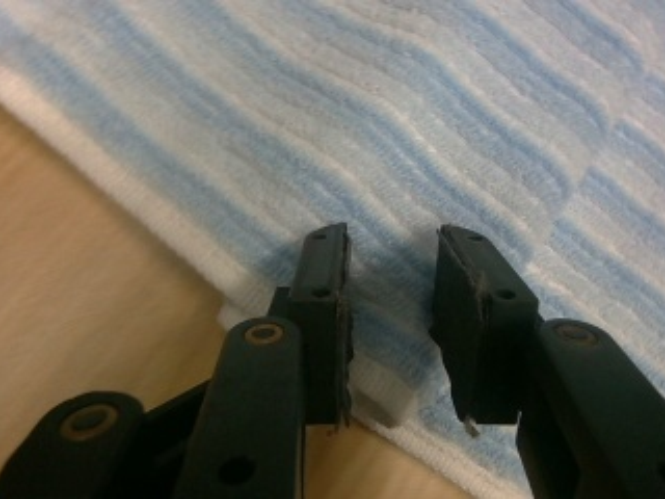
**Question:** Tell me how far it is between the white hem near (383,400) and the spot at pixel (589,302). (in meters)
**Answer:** Measured point to point, the white hem near (383,400) and the spot at pixel (589,302) are 0.062 m apart.

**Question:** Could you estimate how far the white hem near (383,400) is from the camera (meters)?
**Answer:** Looking through the camera, the white hem near (383,400) is about 0.099 m away.

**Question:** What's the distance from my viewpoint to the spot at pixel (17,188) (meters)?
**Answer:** Along the camera's viewing axis, the spot at pixel (17,188) is 0.111 m out.

